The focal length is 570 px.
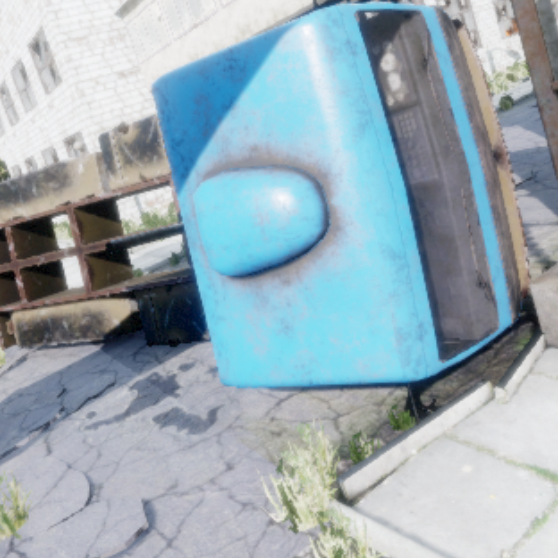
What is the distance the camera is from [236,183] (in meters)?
4.21

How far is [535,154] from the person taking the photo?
11975 mm

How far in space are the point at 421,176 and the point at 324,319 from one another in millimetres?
1603

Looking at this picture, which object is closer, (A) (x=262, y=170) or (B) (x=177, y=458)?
(A) (x=262, y=170)

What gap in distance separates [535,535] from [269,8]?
41.2 feet

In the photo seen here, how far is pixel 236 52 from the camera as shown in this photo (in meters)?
4.19

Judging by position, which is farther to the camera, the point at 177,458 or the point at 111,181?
the point at 111,181

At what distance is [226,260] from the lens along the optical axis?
4364 mm

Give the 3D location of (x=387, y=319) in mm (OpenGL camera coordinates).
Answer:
(750, -251, -4276)

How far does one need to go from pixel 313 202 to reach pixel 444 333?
2.00 metres

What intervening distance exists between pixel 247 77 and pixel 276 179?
0.85 metres

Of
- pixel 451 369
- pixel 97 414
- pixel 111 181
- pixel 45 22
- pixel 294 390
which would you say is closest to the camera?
pixel 451 369

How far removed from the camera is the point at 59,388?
7.69 metres

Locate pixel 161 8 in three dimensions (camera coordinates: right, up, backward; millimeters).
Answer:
(-3766, 8680, -16934)

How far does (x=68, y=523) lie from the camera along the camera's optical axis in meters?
4.99

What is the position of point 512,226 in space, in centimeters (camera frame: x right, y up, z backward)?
(232, 58, -598)

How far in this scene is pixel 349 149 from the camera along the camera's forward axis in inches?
160

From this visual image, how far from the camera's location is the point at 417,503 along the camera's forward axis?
4.12m

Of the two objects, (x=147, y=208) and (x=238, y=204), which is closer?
(x=238, y=204)

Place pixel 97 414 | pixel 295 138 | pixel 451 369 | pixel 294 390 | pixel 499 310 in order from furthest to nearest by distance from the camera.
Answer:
pixel 97 414, pixel 294 390, pixel 451 369, pixel 499 310, pixel 295 138

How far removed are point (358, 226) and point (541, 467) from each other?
1924 millimetres

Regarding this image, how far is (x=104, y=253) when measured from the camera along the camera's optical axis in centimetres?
858

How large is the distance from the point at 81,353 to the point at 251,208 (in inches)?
230
